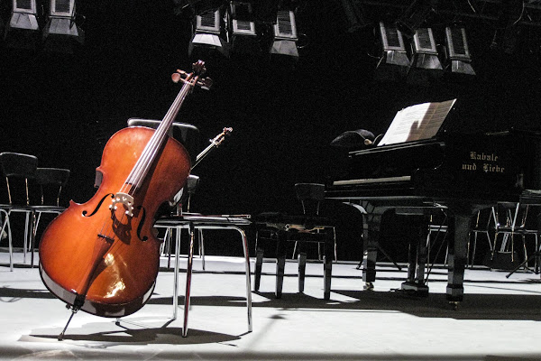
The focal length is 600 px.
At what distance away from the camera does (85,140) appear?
24.7 feet

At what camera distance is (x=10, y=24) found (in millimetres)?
6656

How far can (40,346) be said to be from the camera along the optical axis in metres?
2.03

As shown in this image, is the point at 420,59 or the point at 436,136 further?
the point at 420,59

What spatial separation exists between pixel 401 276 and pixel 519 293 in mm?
1452

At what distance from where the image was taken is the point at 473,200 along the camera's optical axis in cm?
356

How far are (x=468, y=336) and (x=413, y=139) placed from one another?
154 cm

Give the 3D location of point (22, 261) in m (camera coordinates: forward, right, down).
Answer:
(5.53, -2.29, 0.75)

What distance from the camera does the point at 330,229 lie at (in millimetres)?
3807

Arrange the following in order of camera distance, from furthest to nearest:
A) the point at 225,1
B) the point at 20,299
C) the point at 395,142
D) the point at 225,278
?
the point at 225,1
the point at 225,278
the point at 395,142
the point at 20,299

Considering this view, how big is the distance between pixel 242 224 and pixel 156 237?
0.37 meters

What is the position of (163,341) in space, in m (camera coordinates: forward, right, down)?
(2.21, -0.39, 0.59)

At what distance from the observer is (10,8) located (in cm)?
685

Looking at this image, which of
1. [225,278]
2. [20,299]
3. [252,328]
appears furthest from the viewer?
[225,278]

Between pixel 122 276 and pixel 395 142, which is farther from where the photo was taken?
pixel 395 142

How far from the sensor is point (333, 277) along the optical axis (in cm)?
549

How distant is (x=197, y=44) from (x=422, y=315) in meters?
4.72

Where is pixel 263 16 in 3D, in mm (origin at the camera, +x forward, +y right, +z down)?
(6457, -73, -1766)

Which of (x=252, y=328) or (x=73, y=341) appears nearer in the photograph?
(x=73, y=341)

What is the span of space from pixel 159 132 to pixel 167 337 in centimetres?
78

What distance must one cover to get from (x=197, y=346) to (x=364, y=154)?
2.53 meters

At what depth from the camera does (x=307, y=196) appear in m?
6.27

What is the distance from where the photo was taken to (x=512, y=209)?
7.77m
